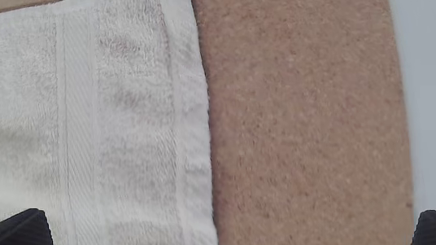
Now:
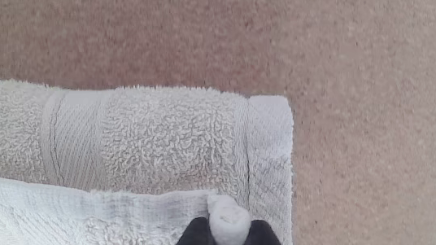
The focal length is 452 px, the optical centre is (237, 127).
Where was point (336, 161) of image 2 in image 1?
[299, 184]
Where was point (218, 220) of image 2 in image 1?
moved
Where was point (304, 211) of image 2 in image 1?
[278, 228]
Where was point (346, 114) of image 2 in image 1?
[302, 143]
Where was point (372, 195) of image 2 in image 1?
[337, 209]
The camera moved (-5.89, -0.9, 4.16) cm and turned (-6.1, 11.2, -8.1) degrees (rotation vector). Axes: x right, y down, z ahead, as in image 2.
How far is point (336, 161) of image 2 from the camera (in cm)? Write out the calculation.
In image 1: (299, 184)
Lens distortion: small
Corrected for the turn = (299, 184) rotated by (6.1, -11.2, 8.1) degrees = (205, 137)
Disparity in x = 205 − 336 = -131 px
Pixels from centre = 205 − 237 = -32 px
Depth = (focal length × move right − pixels from centre × move ahead) ÷ disparity = (452 × (-5.89) − (-32) × 4.16) ÷ (-131) = (-2662.28 − (-133.12)) ÷ (-131) = -2529.16 ÷ (-131) = 19.3 cm
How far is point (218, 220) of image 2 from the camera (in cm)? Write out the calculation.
In image 1: it moved, so can't triangulate
Depth ≈ 9.1 cm
